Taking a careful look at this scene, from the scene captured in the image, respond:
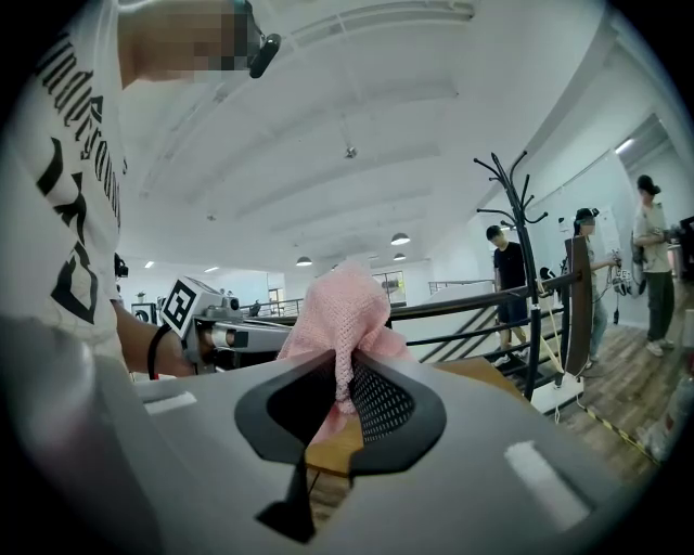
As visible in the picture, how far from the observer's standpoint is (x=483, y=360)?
2.047 ft

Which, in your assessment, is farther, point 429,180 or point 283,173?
point 429,180

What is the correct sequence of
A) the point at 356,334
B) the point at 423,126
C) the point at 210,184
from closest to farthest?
the point at 356,334, the point at 423,126, the point at 210,184

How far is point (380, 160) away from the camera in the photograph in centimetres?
298.0

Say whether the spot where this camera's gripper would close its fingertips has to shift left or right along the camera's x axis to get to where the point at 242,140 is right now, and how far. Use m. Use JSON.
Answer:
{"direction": "left", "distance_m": 1.697}

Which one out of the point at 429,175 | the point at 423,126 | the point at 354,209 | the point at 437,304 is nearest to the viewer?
the point at 437,304

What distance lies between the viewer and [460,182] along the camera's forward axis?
2.41 metres

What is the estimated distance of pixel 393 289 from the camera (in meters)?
7.47

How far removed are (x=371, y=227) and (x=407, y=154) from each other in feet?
10.16

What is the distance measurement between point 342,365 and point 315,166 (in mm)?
3646

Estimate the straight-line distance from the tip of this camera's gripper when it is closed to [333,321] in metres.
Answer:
0.02

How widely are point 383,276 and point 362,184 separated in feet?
15.74

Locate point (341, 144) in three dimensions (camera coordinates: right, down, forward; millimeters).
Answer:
(-132, -2252, 2477)

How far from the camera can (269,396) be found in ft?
0.18

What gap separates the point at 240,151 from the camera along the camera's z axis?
6.983 ft

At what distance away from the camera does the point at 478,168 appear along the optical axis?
1714mm

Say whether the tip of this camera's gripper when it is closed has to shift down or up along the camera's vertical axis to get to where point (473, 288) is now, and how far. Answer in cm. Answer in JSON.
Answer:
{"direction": "down", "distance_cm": 20.4}

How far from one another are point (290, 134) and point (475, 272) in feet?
14.49

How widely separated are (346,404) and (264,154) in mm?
3490

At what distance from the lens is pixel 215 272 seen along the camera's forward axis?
6062 millimetres

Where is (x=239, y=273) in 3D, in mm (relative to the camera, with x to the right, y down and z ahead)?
(-4687, 78, 6281)

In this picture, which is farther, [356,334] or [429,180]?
[429,180]

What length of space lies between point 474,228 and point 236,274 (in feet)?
27.09

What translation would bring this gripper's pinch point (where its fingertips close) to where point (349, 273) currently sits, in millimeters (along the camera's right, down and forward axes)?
(8, -52, 16)

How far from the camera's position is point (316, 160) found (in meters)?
2.79

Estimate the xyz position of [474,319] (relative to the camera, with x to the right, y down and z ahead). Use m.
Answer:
(1.854, 0.699, 2.023)

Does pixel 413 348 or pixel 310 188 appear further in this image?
pixel 310 188
